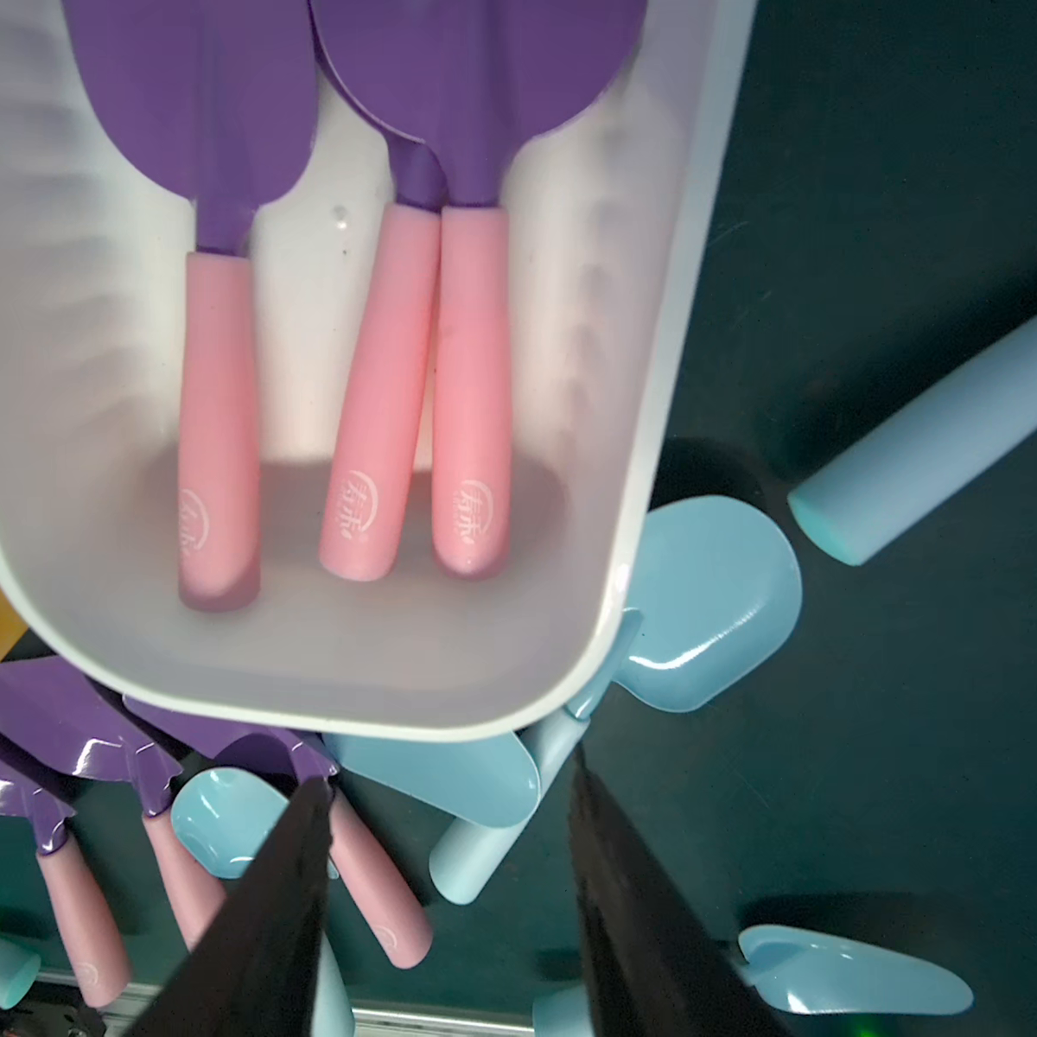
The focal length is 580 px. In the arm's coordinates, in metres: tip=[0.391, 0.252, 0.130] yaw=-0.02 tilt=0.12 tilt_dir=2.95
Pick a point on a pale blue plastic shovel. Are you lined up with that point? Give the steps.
Pale blue plastic shovel: at (989, 404)
Where the gripper would land: (478, 540)
Offset right in the picture ≈ 0.131 m
Offset up in the picture ≈ 0.040 m
Picture right, in the arm's axes = (cos(yaw), sin(yaw)) = (cos(-0.02), sin(-0.02)) = (1.000, -0.020)
Picture up, in the arm's axes = (-sin(yaw), cos(yaw)) = (0.020, 1.000)
Move = offset right × picture right + offset up × picture up = 0.131 × (1.000, -0.020) + 0.040 × (0.020, 1.000) = (0.132, 0.037) m
Target = tip + move = (0.391, 0.252) + (0.132, 0.037) = (0.523, 0.289) m
Distance to move = √(0.132² + 0.037²) = 0.137 m
Lined up (within 0.02 m)? 0.137 ≥ 0.02, so no
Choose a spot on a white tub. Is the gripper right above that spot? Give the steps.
White tub: at (27, 243)
Where the gripper would land: (478, 540)
Offset right in the picture ≈ -0.117 m
Offset up in the picture ≈ 0.076 m
Picture right, in the arm's axes = (cos(yaw), sin(yaw)) = (cos(-0.02), sin(-0.02)) = (1.000, -0.020)
Picture up, in the arm's axes = (-sin(yaw), cos(yaw)) = (0.020, 1.000)
Move = offset right × picture right + offset up × picture up = -0.117 × (1.000, -0.020) + 0.076 × (0.020, 1.000) = (-0.115, 0.078) m
Target = tip + move = (0.391, 0.252) + (-0.115, 0.078) = (0.276, 0.330) m
Distance to move = √((-0.115)² + 0.078²) = 0.139 m
Lined up (within 0.02 m)? 0.139 ≥ 0.02, so no
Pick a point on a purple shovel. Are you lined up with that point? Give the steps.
Purple shovel: at (200, 77)
Where the gripper would land: (478, 540)
Offset right in the picture ≈ -0.076 m
Offset up in the picture ≈ 0.111 m
Picture right, in the arm's axes = (cos(yaw), sin(yaw)) = (cos(-0.02), sin(-0.02)) = (1.000, -0.020)
Picture up, in the arm's axes = (-sin(yaw), cos(yaw)) = (0.020, 1.000)
Move = offset right × picture right + offset up × picture up = -0.076 × (1.000, -0.020) + 0.111 × (0.020, 1.000) = (-0.074, 0.113) m
Target = tip + move = (0.391, 0.252) + (-0.074, 0.113) = (0.317, 0.365) m
Distance to move = √((-0.074)² + 0.113²) = 0.135 m
Lined up (within 0.02 m)? 0.135 ≥ 0.02, so no
